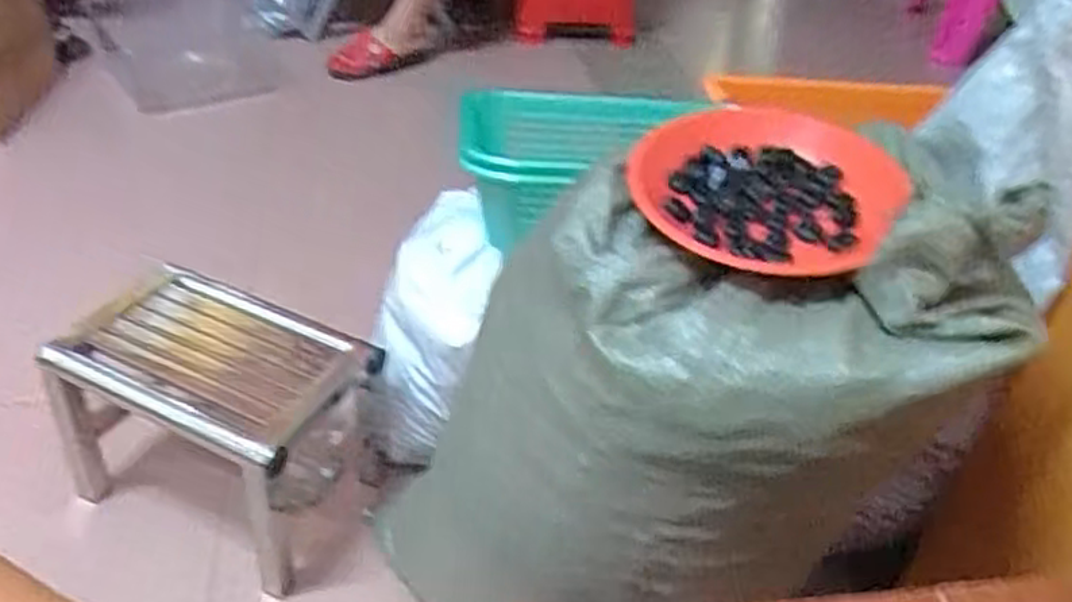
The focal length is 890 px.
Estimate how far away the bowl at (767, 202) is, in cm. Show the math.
Edges: (630, 148), (889, 229)
True span ≈ 18.8 cm
Span in the image = √((889 - 630)² + (229 - 148)²) = 271 px
Distance = focal length · true span / span in the image = 890 · 18.8 / 271 = 61.7 cm
